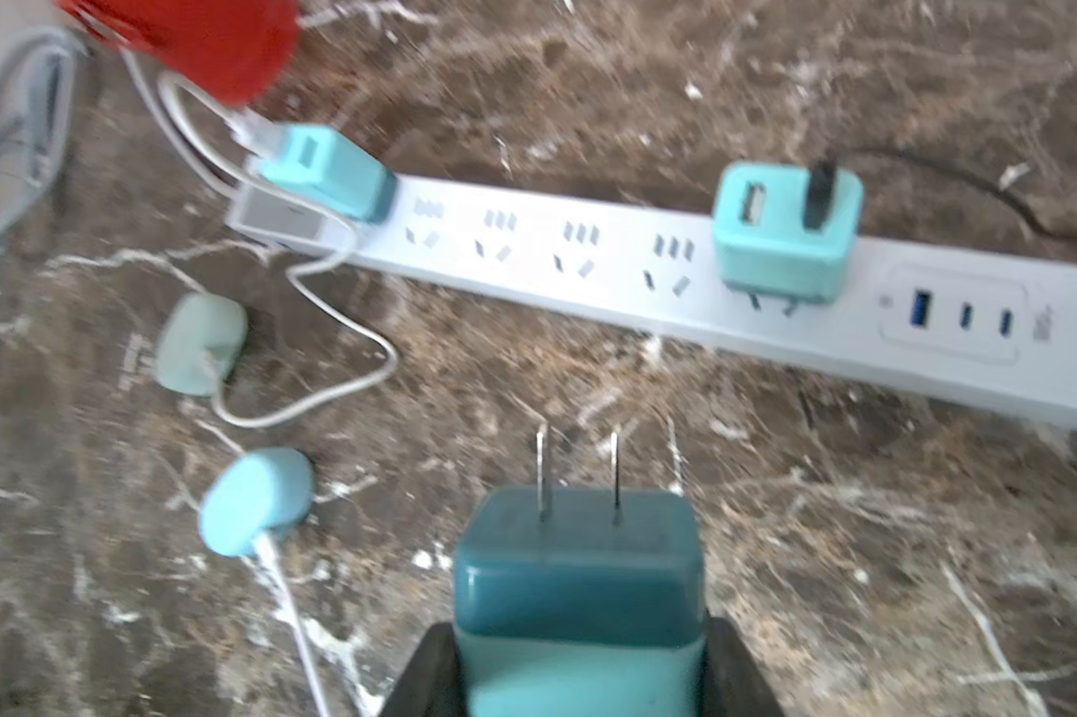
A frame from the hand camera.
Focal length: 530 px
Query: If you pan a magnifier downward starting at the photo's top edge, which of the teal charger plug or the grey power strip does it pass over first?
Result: the grey power strip
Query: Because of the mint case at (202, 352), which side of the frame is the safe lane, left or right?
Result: right
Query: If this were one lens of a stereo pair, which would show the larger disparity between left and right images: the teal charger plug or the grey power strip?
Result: the teal charger plug
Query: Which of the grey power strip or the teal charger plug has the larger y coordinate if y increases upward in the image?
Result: the grey power strip
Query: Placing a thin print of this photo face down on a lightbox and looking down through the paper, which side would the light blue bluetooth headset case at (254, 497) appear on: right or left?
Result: right
